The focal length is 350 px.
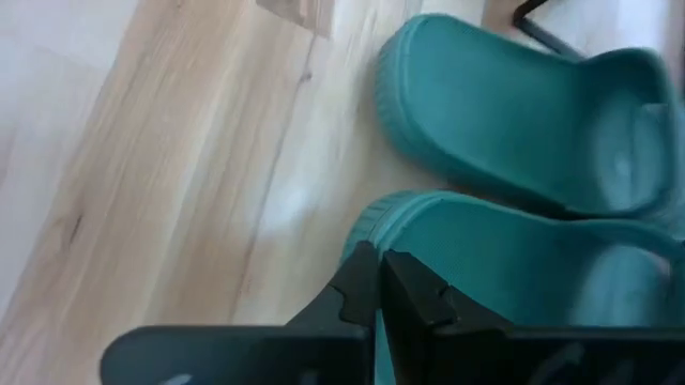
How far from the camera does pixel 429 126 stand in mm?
169

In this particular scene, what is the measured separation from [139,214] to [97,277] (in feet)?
0.092

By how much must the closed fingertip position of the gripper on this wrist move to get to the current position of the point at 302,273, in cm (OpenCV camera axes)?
(-3.0, 1.9, 5.6)

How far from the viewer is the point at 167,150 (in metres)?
0.147

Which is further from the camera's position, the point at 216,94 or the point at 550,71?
the point at 550,71

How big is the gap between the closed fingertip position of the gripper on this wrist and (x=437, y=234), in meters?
0.049

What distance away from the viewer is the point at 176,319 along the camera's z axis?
5.63 inches

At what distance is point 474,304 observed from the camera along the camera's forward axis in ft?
0.218

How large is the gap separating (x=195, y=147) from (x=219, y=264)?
0.052 metres

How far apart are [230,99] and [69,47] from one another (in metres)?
0.063

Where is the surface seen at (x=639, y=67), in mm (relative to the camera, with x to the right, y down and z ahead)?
(168, -72, 197)

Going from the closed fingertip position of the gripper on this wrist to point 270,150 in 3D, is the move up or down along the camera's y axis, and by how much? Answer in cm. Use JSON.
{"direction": "up", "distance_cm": 4.0}

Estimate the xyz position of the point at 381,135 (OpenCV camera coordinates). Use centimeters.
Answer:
(2.0, -3.2, 18.9)

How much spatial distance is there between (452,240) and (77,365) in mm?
155

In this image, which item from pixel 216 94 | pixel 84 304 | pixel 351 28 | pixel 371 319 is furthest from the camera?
pixel 351 28

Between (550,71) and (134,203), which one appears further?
(550,71)

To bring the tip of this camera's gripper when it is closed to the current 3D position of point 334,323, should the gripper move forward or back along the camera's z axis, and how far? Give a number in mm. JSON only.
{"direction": "back", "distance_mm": 50}

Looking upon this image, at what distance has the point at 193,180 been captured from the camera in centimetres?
15.0

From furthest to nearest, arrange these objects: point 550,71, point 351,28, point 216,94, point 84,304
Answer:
point 550,71
point 351,28
point 216,94
point 84,304

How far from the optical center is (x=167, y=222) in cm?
14.5

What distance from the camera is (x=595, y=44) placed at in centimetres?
27.1

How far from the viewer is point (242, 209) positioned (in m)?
0.157

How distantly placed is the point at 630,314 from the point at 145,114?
25.1 cm

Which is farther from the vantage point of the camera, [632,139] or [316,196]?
[632,139]

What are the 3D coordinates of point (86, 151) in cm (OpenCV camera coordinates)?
(-10.1, -1.7, 13.6)

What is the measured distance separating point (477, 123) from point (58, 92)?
189mm

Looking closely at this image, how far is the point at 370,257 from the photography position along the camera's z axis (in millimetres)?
91
